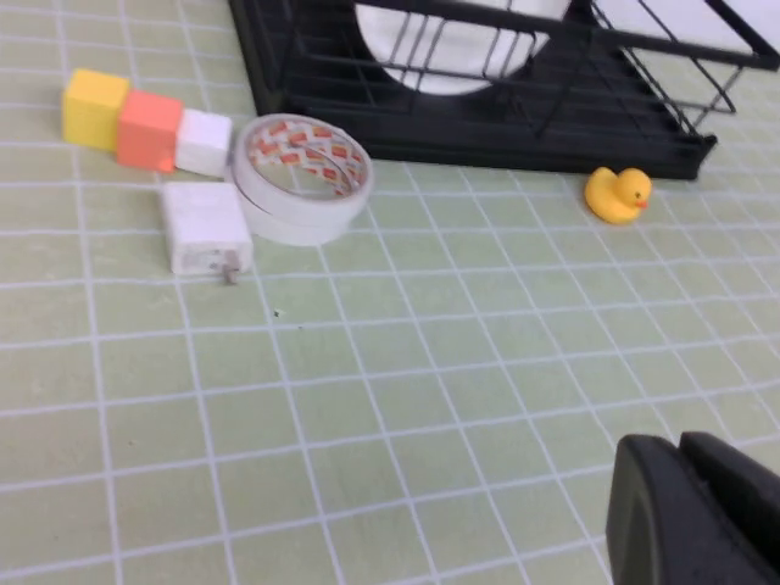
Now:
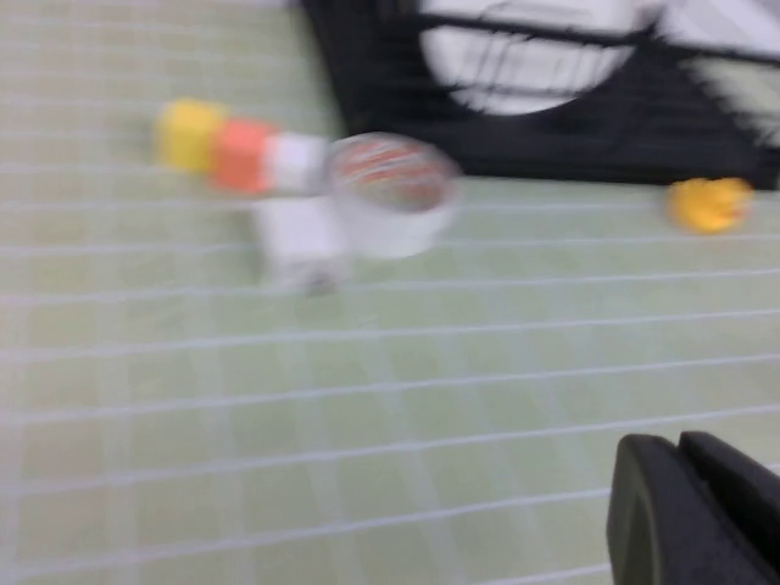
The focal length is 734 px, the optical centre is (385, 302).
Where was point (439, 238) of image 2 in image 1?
[354, 225]
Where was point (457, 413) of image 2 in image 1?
[362, 410]
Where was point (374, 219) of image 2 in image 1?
[285, 207]
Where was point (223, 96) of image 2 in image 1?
[130, 66]
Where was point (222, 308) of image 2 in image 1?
[119, 300]
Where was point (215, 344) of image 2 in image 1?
[109, 338]
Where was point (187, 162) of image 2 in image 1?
[86, 139]
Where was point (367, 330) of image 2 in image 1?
[274, 324]
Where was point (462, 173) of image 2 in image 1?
[379, 158]
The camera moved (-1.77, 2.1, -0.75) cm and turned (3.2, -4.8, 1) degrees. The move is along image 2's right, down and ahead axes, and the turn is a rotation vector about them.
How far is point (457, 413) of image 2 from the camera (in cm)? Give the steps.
In image 1: (362, 410)
Lens distortion: small
Corrected for the turn = (362, 410) rotated by (-3.2, 4.8, -1) degrees = (426, 452)
Disparity in y = 452 − 413 = 39 px
Pixels from centre = 452 − 302 = 150 px
Depth = (focal length × move down − pixels from centre × move ahead) / disparity = (734 × 2.1 − 150 × (-0.75)) / 39 = (1541.4 − (-112.5)) / 39 = 1653.9 / 39 = 42.4 cm
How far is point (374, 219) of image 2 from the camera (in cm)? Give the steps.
In image 1: (285, 207)
Lens distortion: small
Corrected for the turn = (285, 207) rotated by (-3.2, 4.8, -1) degrees = (346, 250)
Disparity in y = 250 − 219 = 31 px
Pixels from centre = 250 − 302 = -52 px
Depth = (focal length × move down − pixels from centre × move ahead) / disparity = (734 × 2.1 − (-52) × (-0.75)) / 31 = (1541.4 − 39) / 31 = 1502.4 / 31 = 48.5 cm
